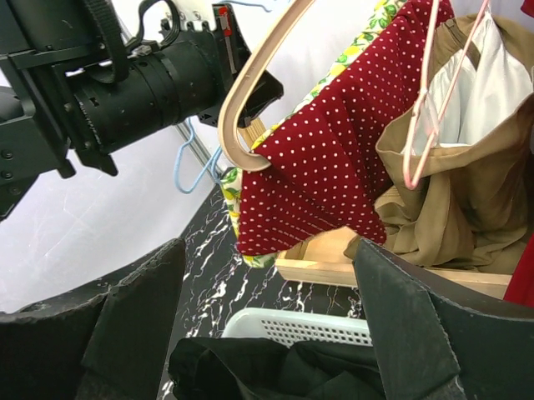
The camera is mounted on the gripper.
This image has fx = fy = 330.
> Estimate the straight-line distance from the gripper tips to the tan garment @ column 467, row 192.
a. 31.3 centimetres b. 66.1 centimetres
a
